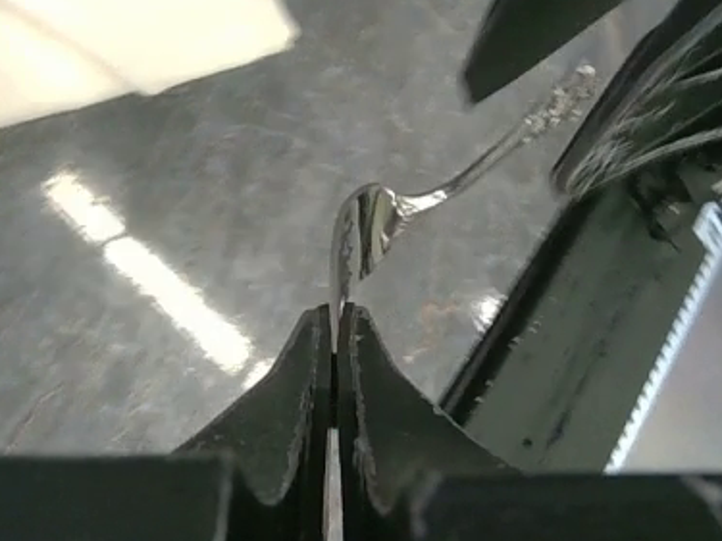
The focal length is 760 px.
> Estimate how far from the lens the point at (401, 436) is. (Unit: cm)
The point at (401, 436) sits about 8.7 cm away.
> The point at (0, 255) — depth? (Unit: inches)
The camera is 11.2 in from the point at (0, 255).
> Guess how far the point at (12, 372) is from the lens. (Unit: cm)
Roughly 28.7 cm.
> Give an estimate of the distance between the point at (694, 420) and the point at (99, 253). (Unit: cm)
Somewhere around 43.8 cm.
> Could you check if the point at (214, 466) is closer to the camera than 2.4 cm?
no
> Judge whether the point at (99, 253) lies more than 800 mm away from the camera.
no
